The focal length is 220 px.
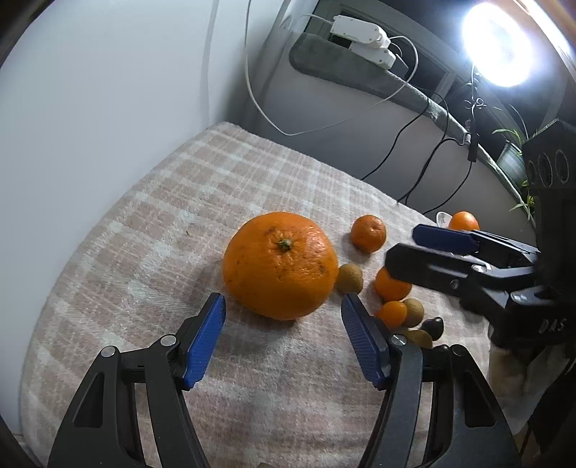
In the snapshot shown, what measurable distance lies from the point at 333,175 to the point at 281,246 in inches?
8.73

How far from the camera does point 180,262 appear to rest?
144 millimetres

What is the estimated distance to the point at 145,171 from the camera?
18.3 cm

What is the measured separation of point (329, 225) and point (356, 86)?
30.3 centimetres

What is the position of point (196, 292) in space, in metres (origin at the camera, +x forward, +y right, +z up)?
(0.134, -0.058, -0.035)

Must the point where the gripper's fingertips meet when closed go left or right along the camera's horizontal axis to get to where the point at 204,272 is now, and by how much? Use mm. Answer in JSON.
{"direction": "left", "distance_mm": 55}

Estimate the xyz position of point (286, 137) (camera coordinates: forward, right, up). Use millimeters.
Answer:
(439, 6, 218)

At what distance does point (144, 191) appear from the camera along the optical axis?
171 mm

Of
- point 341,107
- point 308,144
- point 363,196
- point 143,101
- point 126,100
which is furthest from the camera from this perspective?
point 308,144

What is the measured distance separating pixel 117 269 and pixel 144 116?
128mm

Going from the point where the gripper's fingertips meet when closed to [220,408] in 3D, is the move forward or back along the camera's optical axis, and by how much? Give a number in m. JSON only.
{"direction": "back", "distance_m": 0.038}

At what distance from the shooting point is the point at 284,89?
369mm

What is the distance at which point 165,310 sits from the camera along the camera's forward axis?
118 millimetres

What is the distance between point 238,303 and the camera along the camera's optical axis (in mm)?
140

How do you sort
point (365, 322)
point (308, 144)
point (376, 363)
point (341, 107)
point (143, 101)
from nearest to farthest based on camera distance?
point (376, 363)
point (365, 322)
point (143, 101)
point (341, 107)
point (308, 144)

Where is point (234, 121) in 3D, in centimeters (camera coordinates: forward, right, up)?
(39.1, -9.9, 23.7)

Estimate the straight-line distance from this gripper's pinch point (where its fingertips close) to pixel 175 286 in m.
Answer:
0.07

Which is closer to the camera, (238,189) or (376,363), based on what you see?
(376,363)

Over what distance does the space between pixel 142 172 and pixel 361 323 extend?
0.22 m

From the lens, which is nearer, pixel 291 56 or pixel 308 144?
pixel 291 56

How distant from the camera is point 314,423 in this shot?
101mm

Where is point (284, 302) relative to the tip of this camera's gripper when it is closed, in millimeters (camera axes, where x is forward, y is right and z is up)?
(-15, 0, 1)

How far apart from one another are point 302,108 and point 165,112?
11.94 inches

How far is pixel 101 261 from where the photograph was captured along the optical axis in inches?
4.59

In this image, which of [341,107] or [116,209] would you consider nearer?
[116,209]

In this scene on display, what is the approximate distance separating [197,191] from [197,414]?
181 millimetres

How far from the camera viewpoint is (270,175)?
0.823ft
